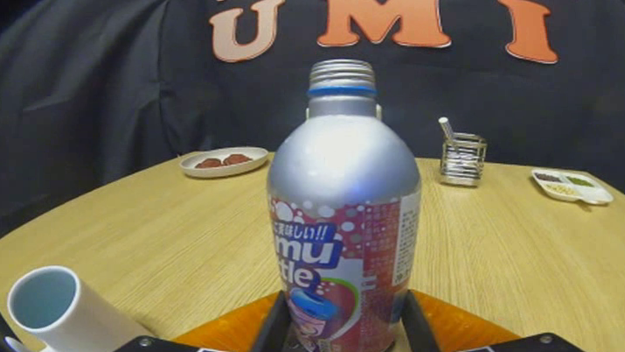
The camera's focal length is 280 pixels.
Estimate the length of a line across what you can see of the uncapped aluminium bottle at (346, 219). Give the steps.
Physical span: about 6.0 cm
Edges: (271, 219), (418, 219)
Span in pixels = 418 - 271 = 147 px
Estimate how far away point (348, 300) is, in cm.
11.2
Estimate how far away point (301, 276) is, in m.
0.113
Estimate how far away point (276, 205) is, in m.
0.110
